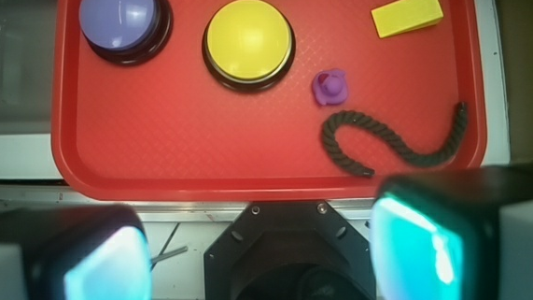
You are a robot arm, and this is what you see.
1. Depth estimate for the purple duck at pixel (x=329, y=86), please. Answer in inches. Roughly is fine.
~11 in
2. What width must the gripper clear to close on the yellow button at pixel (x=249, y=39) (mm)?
~79 mm
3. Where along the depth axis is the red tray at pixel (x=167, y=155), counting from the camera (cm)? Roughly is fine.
~29 cm
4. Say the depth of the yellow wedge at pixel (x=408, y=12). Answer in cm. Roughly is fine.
~29 cm
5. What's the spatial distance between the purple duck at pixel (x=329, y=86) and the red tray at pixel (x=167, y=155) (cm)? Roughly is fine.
~16 cm
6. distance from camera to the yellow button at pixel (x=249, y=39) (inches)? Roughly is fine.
~11 in
